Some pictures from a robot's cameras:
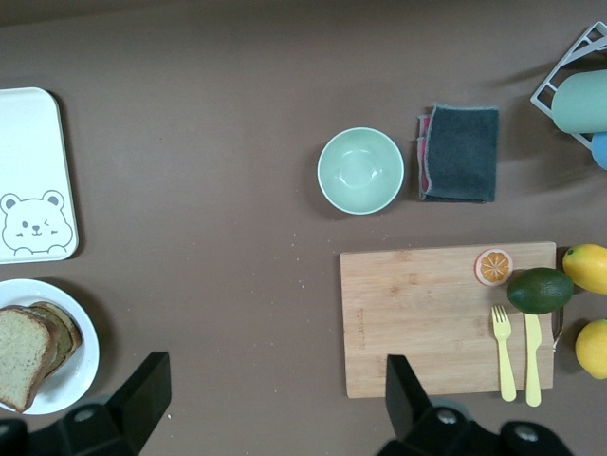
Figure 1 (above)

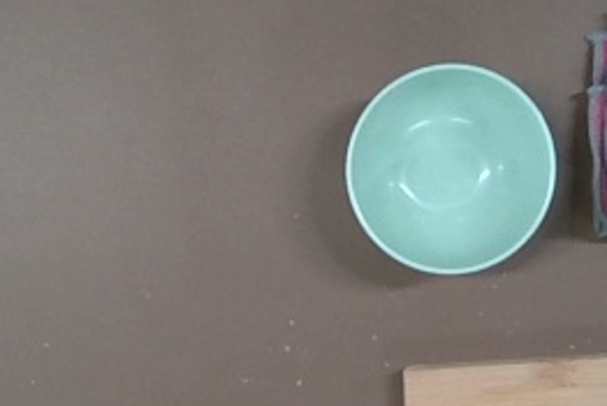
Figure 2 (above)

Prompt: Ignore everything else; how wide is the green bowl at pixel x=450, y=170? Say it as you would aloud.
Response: Twelve centimetres.

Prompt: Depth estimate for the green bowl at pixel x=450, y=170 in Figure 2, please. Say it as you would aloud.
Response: Fifty-six centimetres.

